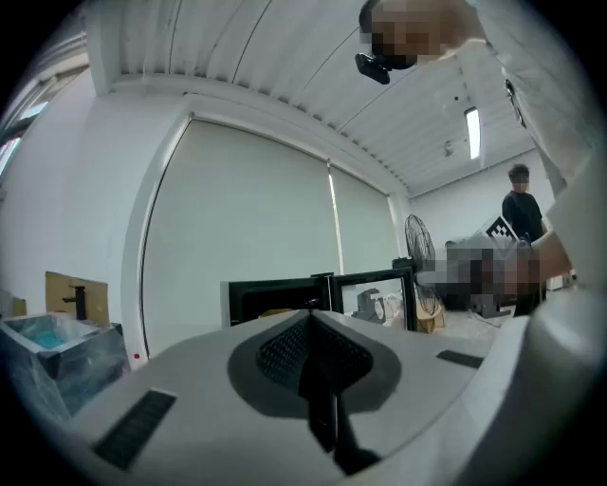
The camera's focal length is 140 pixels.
spatial distance the surface at [321, 170] to the surface at [379, 186] (m) ... 1.40
distance from camera to the surface at [321, 170] (m) ... 1.76
deeper object, the surface at [379, 186] vs the surface at [385, 311] ... surface at [379, 186]
viewer distance to the surface at [428, 196] (m) ... 2.73
closer: the surface at [380, 176] or the surface at [330, 158] ... surface at [330, 158]
the surface at [428, 207] observed depth (m) ... 2.72
